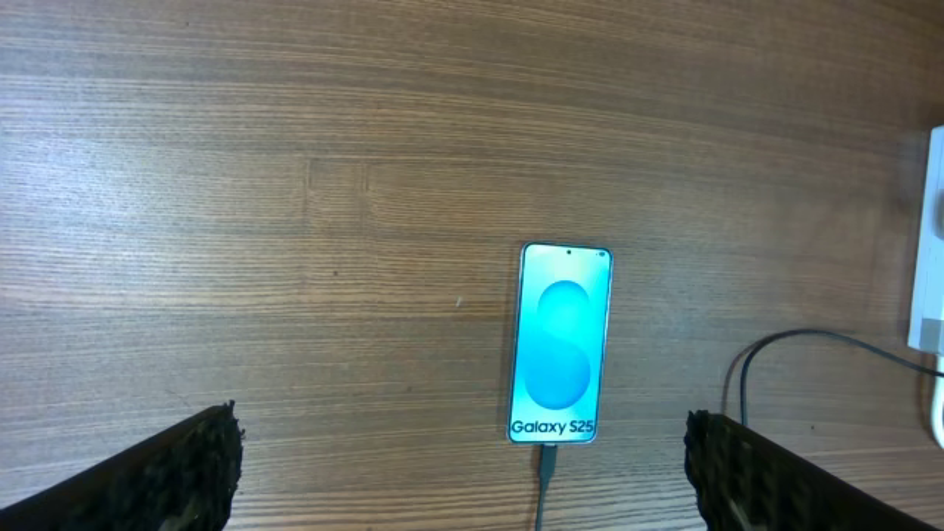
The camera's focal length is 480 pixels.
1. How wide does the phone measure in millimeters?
about 68 mm
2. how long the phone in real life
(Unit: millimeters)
about 145 mm
